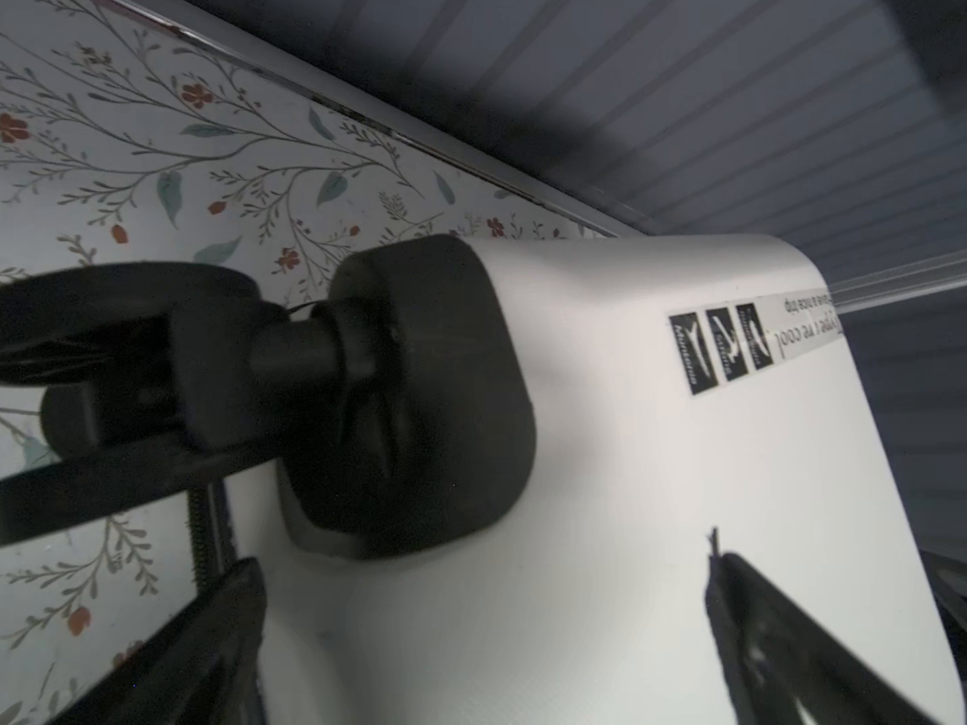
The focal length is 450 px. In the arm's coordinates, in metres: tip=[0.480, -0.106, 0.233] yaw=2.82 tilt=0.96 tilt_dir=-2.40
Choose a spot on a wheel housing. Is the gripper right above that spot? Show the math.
Wheel housing: pixel (434, 373)
Spot straight below the gripper: (466, 579)
Offset right in the image ≈ -0.010 m
Offset up in the image ≈ 0.041 m
Image right, in the arm's axes = (cos(yaw), sin(yaw)) = (cos(2.82), sin(2.82)) = (-0.949, 0.316)
Image up, in the arm's axes = (-sin(yaw), cos(yaw)) = (-0.316, -0.949)
Move = offset right · image right + offset up · image up = -0.010 · (-0.949, 0.316) + 0.041 · (-0.316, -0.949) = (-0.003, -0.042) m
Target = tip + move = (0.480, -0.106) + (-0.003, -0.042) = (0.477, -0.148) m
Length of the move = √((-0.003)² + (-0.042)²) = 0.042 m
Lined up (within 0.02 m)? 0.042 ≥ 0.02, so no
